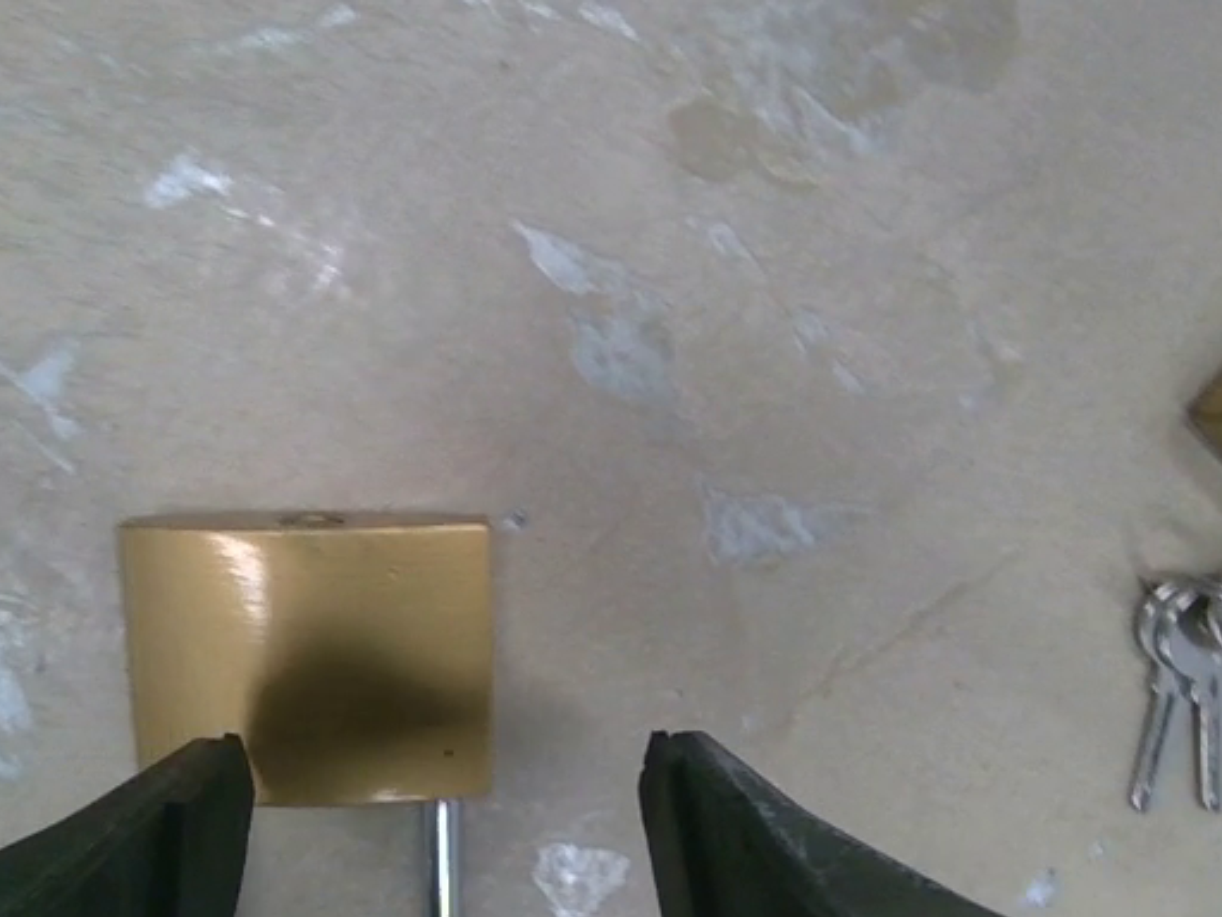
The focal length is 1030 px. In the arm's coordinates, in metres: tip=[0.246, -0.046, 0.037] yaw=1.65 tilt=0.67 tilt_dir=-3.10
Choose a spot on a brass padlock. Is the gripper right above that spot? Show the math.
Brass padlock: at (304, 657)
Going straight down, the gripper lands at: (454, 727)
Offset right in the image ≈ -0.022 m
Offset up in the image ≈ 0.012 m
Image right, in the arm's axes = (cos(yaw), sin(yaw)) = (cos(1.65), sin(1.65)) = (-0.079, 0.997)
Image up, in the arm's axes = (-sin(yaw), cos(yaw)) = (-0.997, -0.079)
Move = offset right × image right + offset up × image up = -0.022 × (-0.079, 0.997) + 0.012 × (-0.997, -0.079) = (-0.010, -0.023) m
Goal = tip + move = (0.246, -0.046) + (-0.010, -0.023) = (0.236, -0.069) m
Distance to move = √((-0.010)² + (-0.023)²) = 0.025 m
Lined up (within 0.02 m)? 0.025 ≥ 0.02, so no
